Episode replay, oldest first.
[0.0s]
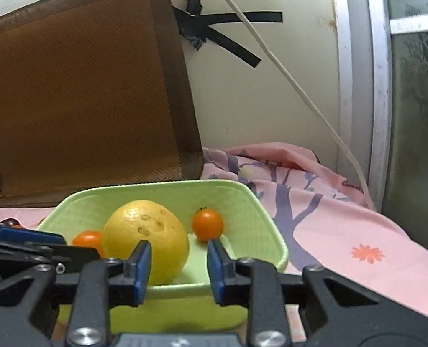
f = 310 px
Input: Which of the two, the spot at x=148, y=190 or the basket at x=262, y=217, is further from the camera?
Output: Depth comparison of the spot at x=148, y=190 and the basket at x=262, y=217: the farther is the spot at x=148, y=190.
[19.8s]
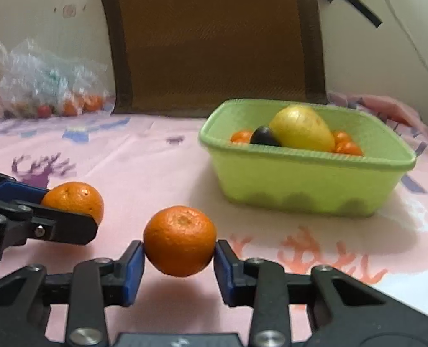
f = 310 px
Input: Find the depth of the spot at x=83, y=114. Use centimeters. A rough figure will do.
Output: Measured from the camera, the spot at x=83, y=114 is 51 cm away.
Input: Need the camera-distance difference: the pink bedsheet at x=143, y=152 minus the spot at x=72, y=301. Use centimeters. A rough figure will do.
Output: In this image, the pink bedsheet at x=143, y=152 is behind the spot at x=72, y=301 by roughly 26 cm.
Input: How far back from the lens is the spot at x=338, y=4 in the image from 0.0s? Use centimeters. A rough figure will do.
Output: In camera coordinates, the spot at x=338, y=4 in the image from 0.0s has a depth of 44 cm.
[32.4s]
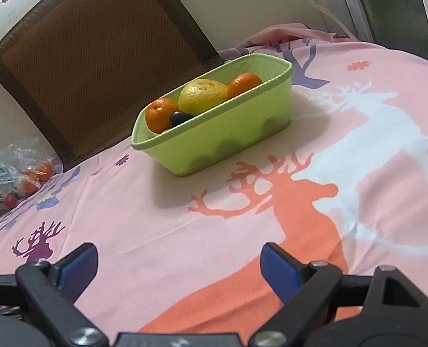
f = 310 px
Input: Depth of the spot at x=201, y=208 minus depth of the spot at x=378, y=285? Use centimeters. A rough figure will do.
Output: The spot at x=201, y=208 is farther from the camera than the spot at x=378, y=285 by 16 cm.
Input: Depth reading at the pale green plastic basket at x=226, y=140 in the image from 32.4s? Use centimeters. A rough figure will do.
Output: The camera is separated from the pale green plastic basket at x=226, y=140 in the image from 32.4s by 27 cm.
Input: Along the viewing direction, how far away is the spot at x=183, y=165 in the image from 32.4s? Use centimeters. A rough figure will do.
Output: Looking through the camera, the spot at x=183, y=165 in the image from 32.4s is about 28 cm away.
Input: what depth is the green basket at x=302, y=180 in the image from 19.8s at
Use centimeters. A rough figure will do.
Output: The green basket at x=302, y=180 in the image from 19.8s sits 20 cm from the camera.
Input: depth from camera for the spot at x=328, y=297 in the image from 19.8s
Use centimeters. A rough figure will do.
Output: Measured from the camera, the spot at x=328, y=297 in the image from 19.8s is 7 cm away.
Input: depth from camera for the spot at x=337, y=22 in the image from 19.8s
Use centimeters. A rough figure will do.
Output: The spot at x=337, y=22 in the image from 19.8s has a depth from the camera of 45 cm.
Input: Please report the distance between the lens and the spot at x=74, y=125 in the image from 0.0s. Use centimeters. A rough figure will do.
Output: The z-distance from the camera to the spot at x=74, y=125 in the image from 0.0s is 43 cm.
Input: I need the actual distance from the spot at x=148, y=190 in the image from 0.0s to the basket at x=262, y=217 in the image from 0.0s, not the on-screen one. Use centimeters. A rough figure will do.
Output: In the real scene, the spot at x=148, y=190 in the image from 0.0s and the basket at x=262, y=217 in the image from 0.0s are separated by 12 cm, point to point.
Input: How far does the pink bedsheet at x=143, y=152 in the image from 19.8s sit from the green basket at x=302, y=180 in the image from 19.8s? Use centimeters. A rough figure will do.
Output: The distance separating the green basket at x=302, y=180 in the image from 19.8s and the pink bedsheet at x=143, y=152 in the image from 19.8s is roughly 19 cm.
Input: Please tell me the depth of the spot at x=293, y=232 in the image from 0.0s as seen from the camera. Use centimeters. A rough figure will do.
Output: The range from the camera to the spot at x=293, y=232 in the image from 0.0s is 29 cm.
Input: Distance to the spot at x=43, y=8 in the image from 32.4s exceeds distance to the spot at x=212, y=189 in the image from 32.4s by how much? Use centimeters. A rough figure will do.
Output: Subtracting the depth of the spot at x=212, y=189 in the image from 32.4s from that of the spot at x=43, y=8 in the image from 32.4s gives 20 cm.
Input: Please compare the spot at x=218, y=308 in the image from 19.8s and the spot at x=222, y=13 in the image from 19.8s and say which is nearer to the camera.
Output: Of the spot at x=218, y=308 in the image from 19.8s and the spot at x=222, y=13 in the image from 19.8s, the shallower in depth is the spot at x=218, y=308 in the image from 19.8s.
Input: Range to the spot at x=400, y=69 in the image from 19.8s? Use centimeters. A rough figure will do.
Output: The spot at x=400, y=69 in the image from 19.8s has a depth from the camera of 46 cm.
